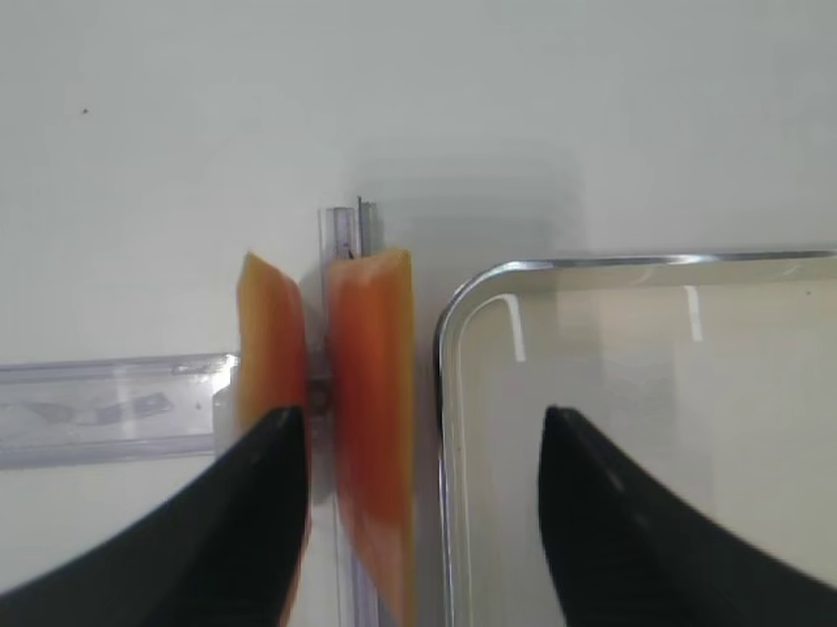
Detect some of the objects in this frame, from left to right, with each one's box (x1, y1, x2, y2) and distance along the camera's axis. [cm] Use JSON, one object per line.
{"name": "orange wedge block", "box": [237, 253, 307, 431], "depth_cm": 13.9}
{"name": "orange wedge block", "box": [328, 249, 415, 627], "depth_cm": 15.5}
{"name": "metal tray", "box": [436, 251, 837, 627], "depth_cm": 23.9}

